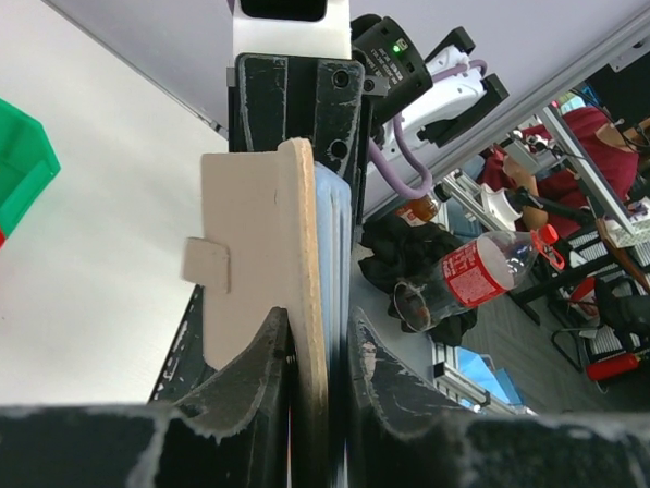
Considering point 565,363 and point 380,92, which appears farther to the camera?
point 565,363

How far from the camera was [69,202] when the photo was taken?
0.583 meters

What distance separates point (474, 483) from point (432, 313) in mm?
911

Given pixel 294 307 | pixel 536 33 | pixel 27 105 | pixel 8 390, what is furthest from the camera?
pixel 536 33

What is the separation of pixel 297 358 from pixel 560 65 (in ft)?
2.784

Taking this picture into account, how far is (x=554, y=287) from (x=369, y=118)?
408.6 centimetres

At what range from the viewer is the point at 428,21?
74.8 centimetres

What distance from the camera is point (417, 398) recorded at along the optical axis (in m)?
0.076

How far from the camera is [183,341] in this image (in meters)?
0.596

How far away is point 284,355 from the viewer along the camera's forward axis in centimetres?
10.1

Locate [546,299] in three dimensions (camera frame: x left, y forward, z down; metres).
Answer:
(-1.995, 4.231, 0.498)

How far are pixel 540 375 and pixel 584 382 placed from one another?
86.5cm

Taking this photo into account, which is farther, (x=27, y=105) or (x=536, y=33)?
(x=536, y=33)

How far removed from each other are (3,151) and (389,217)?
2.228ft

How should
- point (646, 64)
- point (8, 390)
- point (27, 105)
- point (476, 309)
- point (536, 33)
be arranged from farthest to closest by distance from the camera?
1. point (476, 309)
2. point (646, 64)
3. point (536, 33)
4. point (27, 105)
5. point (8, 390)

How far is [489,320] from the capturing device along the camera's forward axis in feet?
10.458

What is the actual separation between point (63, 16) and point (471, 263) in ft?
2.504

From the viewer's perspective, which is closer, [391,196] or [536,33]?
[536,33]

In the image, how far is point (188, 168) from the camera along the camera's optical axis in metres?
0.754

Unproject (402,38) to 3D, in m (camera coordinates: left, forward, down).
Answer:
(-0.048, 0.297, -0.129)

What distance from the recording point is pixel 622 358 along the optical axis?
12.877 ft

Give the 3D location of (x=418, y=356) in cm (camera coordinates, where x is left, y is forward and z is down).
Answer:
(-18.4, 92.1, 22.2)

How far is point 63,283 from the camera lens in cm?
52.8
